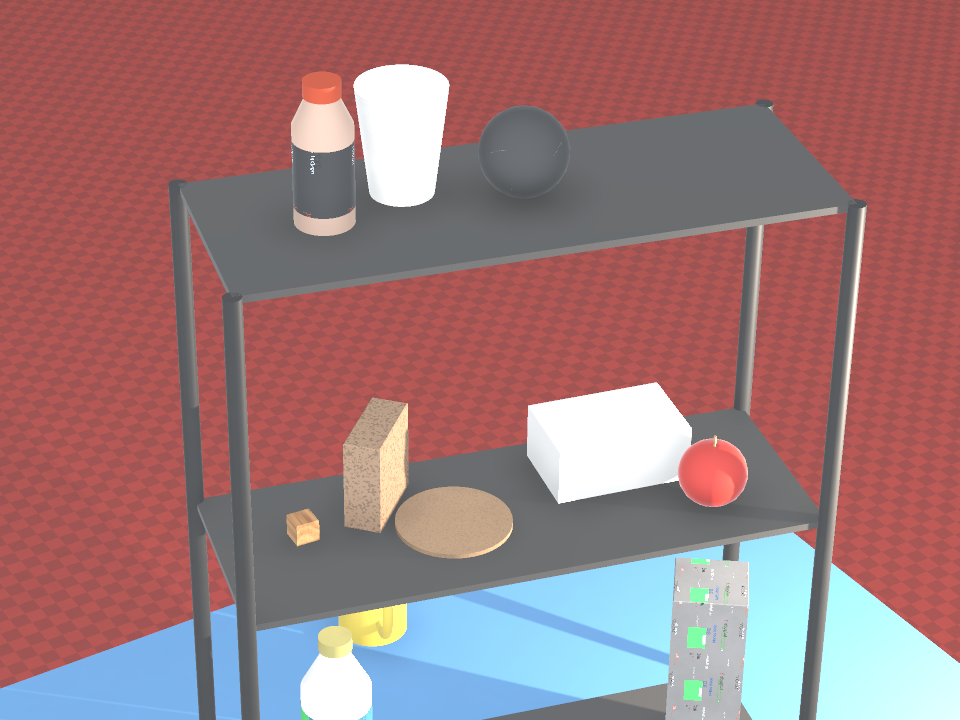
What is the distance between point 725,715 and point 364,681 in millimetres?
334

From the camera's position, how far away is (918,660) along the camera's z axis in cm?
260.6

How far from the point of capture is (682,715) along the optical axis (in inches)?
95.12

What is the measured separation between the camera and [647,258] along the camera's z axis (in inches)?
200.11

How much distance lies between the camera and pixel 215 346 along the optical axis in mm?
4792

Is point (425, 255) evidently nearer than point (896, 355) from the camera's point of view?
Yes

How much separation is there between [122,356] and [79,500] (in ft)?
1.485

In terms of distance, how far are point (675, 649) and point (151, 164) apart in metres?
3.196

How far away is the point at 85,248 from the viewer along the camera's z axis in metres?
5.092

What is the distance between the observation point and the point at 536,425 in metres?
2.302

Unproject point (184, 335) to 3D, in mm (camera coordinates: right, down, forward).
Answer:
(-243, -20, 2186)

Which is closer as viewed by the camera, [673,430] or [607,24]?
[673,430]

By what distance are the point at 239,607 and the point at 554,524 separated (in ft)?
0.975

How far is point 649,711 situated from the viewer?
252.4 centimetres

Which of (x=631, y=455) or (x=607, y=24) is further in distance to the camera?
(x=607, y=24)

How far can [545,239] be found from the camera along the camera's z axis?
2.049 m

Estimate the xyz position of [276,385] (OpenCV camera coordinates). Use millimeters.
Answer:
(-358, 45, 4682)
